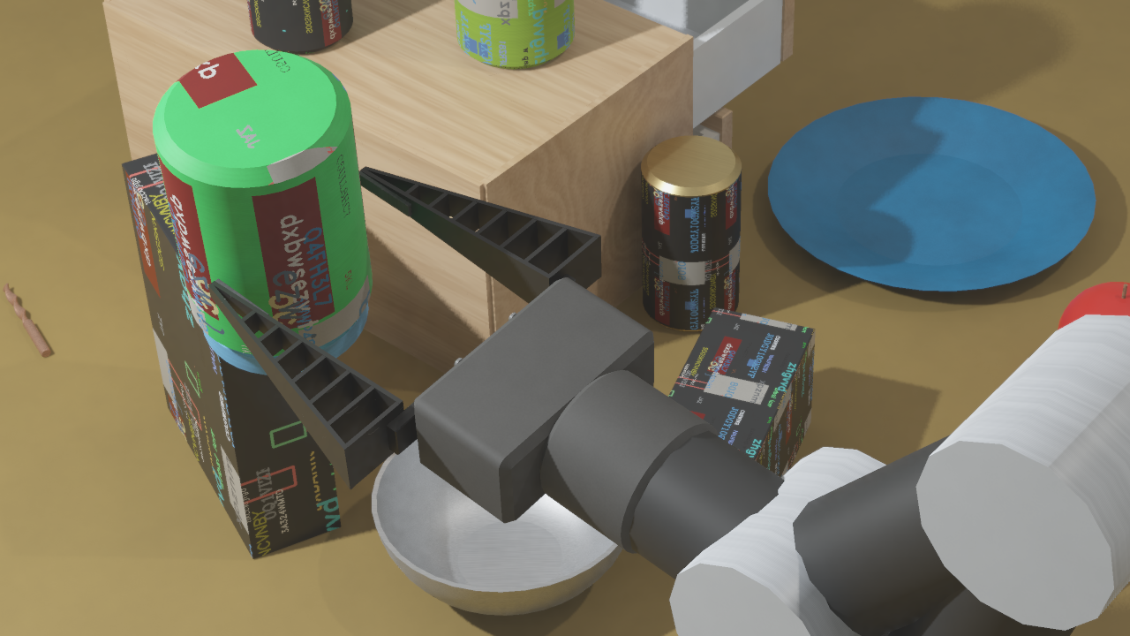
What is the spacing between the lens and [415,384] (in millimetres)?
1538

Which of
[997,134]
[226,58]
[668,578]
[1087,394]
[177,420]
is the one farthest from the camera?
[997,134]

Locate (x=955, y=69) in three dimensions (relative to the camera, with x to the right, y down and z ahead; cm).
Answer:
(30.5, -19.4, 180.4)

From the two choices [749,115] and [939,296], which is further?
[749,115]

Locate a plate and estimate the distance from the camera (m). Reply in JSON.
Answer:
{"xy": [931, 193], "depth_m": 1.675}

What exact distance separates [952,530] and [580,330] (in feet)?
0.777

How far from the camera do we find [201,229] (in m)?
1.023

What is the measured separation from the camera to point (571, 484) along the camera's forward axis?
0.952m

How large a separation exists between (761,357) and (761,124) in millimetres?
372

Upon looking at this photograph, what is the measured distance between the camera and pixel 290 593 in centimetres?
139.5

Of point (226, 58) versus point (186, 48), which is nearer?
point (226, 58)

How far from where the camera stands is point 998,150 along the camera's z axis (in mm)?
1703

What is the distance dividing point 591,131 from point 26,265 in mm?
443

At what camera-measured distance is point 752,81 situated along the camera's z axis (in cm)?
163.6

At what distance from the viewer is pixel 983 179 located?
1686 mm

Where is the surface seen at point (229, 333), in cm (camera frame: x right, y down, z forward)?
(-15.5, 0.7, 107.2)

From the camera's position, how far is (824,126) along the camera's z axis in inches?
67.62

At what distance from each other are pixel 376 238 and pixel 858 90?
459 millimetres
